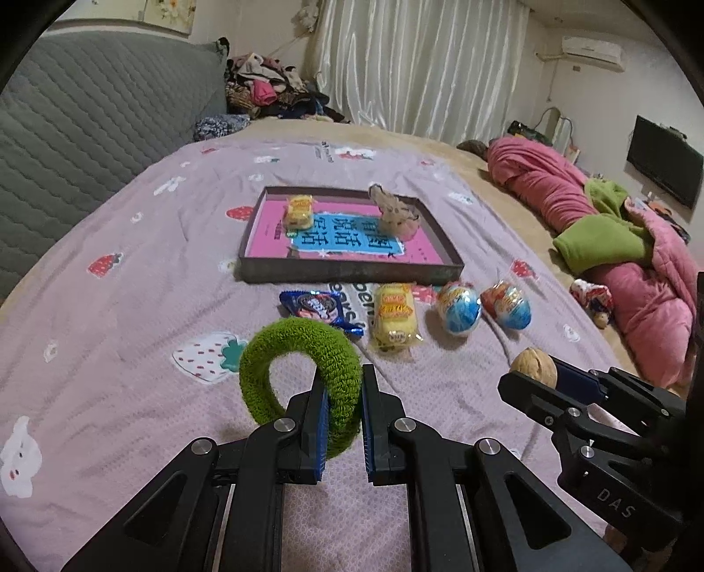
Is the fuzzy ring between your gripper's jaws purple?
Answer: No, it's green.
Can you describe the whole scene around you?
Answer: I'm over a bed with a pale pinkish sheet printed with strawberries, where a dark-rimmed tray and several wrapped snacks are laid out. My gripper has a fuzzy green ring, and another black gripper at the right holds a round brown item that looks like a walnut. Behind the bed are a pile of clothes, a pale curtain, bunched pink and green bedding, and a wall-mounted screen below an air conditioner.
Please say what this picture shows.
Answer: It shows a bedroom where two black grippers hold small items above a bed set with a tray and packaged snacks.
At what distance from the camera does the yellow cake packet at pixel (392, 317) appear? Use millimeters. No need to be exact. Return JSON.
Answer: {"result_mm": 267}
